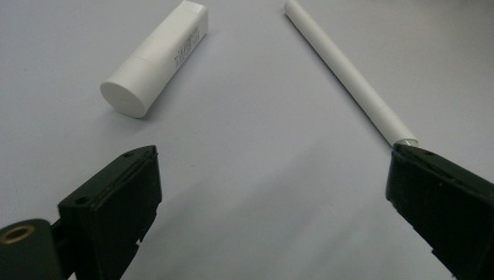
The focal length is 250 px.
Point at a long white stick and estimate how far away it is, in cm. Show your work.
Location: (351, 72)
Endpoints: (341, 82), (356, 69)
Span in the image = √((356 - 341)² + (82 - 69)²) = 20 px
Actual span ≈ 1.2 cm
Depth = focal length × actual span / span in the image = 250 × 1.2 / 20 = 15.0 cm
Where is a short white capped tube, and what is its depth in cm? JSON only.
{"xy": [155, 60], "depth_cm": 13.7}
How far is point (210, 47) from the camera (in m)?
0.179
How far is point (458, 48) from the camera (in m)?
0.212
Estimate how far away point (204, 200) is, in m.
0.121
